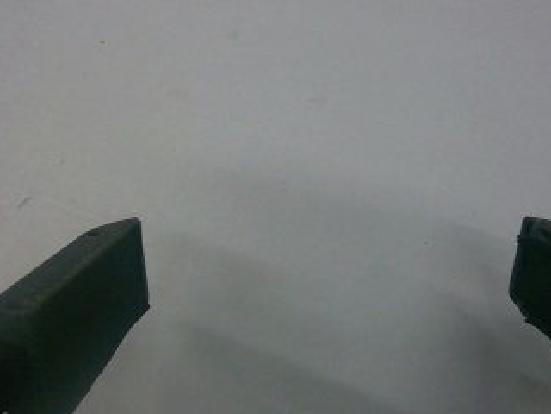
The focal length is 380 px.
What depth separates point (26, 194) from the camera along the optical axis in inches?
5.47

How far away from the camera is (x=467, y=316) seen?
0.104 metres

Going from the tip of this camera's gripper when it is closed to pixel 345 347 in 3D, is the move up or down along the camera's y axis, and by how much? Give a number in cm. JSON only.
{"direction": "down", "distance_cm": 3.3}

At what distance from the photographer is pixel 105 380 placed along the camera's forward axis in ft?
0.341

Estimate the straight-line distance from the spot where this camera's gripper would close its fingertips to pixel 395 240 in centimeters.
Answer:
2.5

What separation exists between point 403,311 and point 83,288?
3.25 inches

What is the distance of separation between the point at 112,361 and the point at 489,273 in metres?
0.112

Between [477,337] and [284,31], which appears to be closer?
[477,337]

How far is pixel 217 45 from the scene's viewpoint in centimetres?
17.4

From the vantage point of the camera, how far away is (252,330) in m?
0.108

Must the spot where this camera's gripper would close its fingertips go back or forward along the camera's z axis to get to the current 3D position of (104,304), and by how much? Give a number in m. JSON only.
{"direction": "back", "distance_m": 0.038}

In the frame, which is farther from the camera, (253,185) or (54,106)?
(54,106)

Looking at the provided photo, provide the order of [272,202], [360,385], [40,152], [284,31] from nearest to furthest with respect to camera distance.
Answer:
[360,385] < [272,202] < [40,152] < [284,31]

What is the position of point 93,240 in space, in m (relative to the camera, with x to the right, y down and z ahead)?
(-0.036, 0.007, 0.076)

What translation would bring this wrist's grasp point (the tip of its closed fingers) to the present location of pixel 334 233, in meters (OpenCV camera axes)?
(0.005, 0.002, 0.009)

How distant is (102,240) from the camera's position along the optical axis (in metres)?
0.076

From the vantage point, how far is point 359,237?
119 millimetres

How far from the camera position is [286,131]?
0.472ft

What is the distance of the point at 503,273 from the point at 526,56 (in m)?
0.104

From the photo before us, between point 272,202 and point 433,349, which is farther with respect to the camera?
point 272,202

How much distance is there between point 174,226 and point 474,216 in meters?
0.099

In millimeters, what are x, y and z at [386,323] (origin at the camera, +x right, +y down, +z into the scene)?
(32, 33, 105)

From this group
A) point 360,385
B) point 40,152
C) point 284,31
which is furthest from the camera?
point 284,31

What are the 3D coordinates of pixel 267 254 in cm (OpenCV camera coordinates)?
(-0.2, 1.5, 11.9)

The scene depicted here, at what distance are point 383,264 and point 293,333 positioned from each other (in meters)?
0.034

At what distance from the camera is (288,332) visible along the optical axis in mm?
107

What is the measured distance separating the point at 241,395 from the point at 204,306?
1.07 inches
